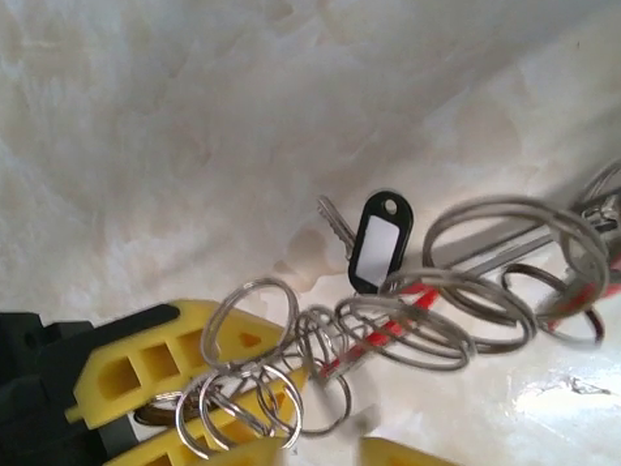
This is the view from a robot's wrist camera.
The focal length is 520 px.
**Question:** From where this photo was taken, how far away is the spot at pixel (x=256, y=336)? A rough figure will do.
**Answer:** ~153 millimeters

**Question:** Tell me the distance from the viewpoint to the spot at pixel (x=38, y=264). A rough figure will do.
**Answer:** ~456 millimeters

**Question:** Distance from the spot at pixel (x=334, y=146) to the spot at pixel (x=572, y=124)? A rough figure will do.
**Answer:** ~91 millimeters

**Question:** Guess how far the spot at pixel (x=64, y=176) is from the lens. A rough figure will do.
**Answer:** ~374 millimeters

**Question:** Please tell me the depth of the spot at pixel (x=296, y=165) as seen from the camera. A rough figure will do.
**Answer:** ~232 millimeters

**Question:** From where this photo was taken, how far away is the spot at pixel (x=572, y=124)? A rough figure will do.
**Answer:** ~158 millimeters

**Question:** Please tell me whether the spot at pixel (x=255, y=366) or the spot at pixel (x=334, y=146) is farther from the camera.
**Answer:** the spot at pixel (x=334, y=146)

